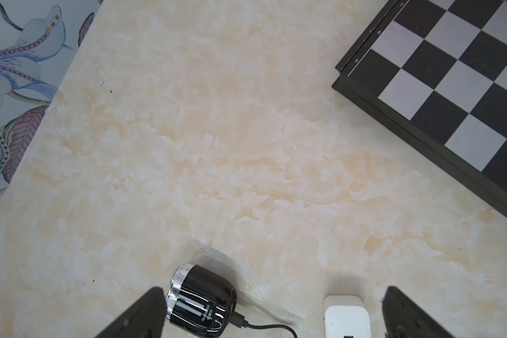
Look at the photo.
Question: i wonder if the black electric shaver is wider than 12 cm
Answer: no

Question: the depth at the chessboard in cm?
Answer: 20.8 cm, roughly.

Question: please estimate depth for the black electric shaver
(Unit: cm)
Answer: The camera is 22.2 cm from the black electric shaver.

